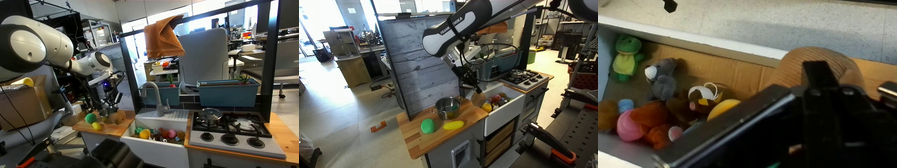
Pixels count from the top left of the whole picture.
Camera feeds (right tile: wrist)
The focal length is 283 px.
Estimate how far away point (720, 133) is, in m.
0.096
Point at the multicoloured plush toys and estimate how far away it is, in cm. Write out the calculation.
Pixel: (649, 115)
Edges: (618, 134), (666, 122)
Apparent size = √((666 - 618)² + (134 - 122)²) = 49 px
True size ≈ 7.2 cm
Depth = focal length · true size / apparent size = 283 · 7.2 / 49 = 41.6 cm
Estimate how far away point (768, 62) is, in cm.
37.3
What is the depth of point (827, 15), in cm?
90.8
